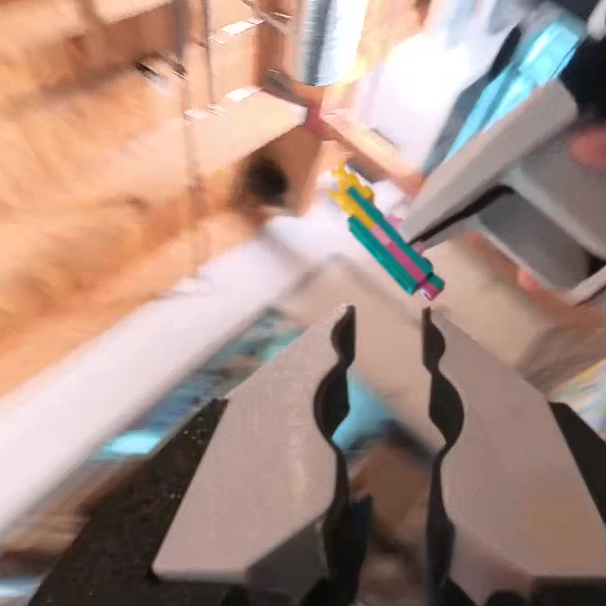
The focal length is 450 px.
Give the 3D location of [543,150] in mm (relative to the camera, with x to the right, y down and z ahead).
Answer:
(76, -47, 136)

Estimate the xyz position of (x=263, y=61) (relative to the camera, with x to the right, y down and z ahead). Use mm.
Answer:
(-246, -1885, 4030)

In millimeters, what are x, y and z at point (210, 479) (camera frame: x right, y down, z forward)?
(-15, 31, 78)

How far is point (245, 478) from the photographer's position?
7.7cm

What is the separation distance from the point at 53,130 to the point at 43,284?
1.234 meters

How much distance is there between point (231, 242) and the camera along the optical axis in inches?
189.62

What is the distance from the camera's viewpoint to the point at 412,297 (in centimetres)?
478.3

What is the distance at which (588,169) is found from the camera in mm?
138

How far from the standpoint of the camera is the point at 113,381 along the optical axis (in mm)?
4021

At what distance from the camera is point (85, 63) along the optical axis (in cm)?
297.0

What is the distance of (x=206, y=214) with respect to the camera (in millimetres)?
4830

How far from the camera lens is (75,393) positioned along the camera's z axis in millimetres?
3927

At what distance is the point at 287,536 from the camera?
0.214ft

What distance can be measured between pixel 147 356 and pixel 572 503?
4342 millimetres
